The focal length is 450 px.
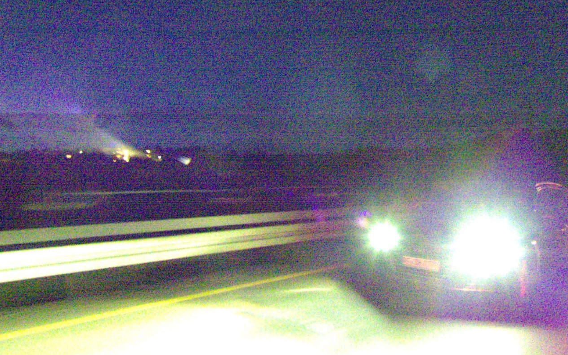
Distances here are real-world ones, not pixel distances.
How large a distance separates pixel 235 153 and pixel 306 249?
8.20 meters

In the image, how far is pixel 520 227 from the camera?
228 inches

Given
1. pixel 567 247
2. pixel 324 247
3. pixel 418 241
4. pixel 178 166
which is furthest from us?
pixel 178 166

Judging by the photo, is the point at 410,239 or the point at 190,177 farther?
the point at 190,177

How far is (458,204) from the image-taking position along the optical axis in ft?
24.4

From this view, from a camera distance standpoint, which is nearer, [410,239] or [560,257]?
[410,239]

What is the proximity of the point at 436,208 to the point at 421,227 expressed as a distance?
121cm

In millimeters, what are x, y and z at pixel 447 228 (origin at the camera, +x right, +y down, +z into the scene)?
(2040, 622, 5878)

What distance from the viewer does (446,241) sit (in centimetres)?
573

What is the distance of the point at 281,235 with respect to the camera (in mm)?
7570

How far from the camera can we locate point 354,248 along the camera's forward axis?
964 cm

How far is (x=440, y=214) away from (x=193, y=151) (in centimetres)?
1332

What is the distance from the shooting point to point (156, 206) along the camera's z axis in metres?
18.4

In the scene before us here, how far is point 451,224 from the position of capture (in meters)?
6.06

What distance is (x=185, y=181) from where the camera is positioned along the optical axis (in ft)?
59.4

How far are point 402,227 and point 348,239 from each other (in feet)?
13.0

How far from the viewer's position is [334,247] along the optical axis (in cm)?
1146

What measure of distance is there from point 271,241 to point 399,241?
2052 mm

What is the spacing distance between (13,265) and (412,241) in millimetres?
80101

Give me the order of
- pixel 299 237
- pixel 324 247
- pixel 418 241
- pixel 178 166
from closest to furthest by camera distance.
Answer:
pixel 418 241 → pixel 299 237 → pixel 324 247 → pixel 178 166

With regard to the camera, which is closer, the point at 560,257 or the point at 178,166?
the point at 560,257

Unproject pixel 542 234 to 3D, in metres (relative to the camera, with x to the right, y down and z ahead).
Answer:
(3.17, 0.68, 5.90)

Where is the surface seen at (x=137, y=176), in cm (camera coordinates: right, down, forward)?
(-1204, -7, 3552)
